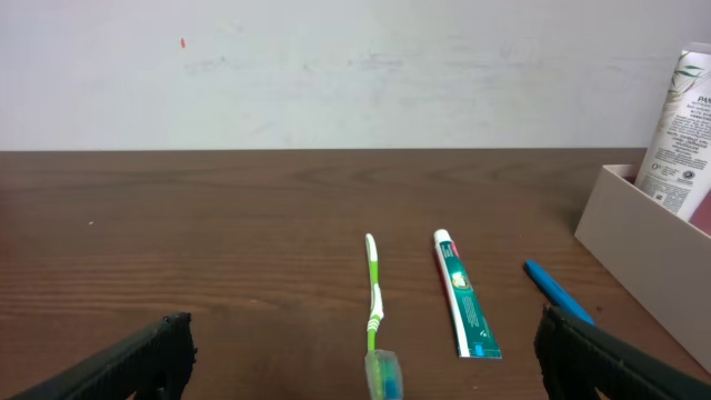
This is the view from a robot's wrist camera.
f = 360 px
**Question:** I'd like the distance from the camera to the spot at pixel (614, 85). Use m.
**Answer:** 0.594

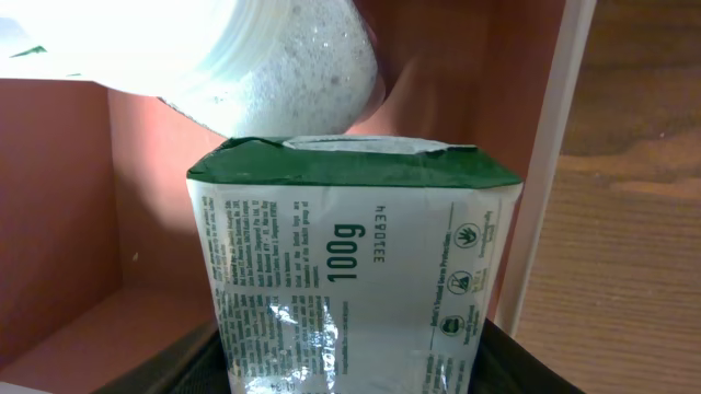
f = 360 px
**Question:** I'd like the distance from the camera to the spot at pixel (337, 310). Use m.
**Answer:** 0.063

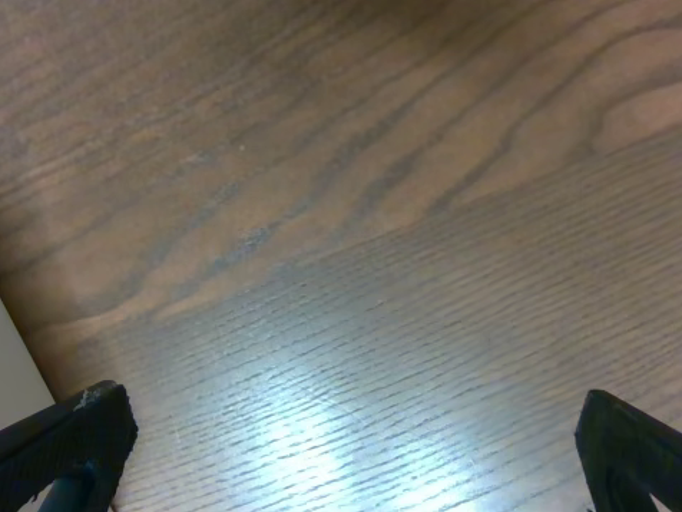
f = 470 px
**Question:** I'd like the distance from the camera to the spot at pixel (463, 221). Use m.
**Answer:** 0.213

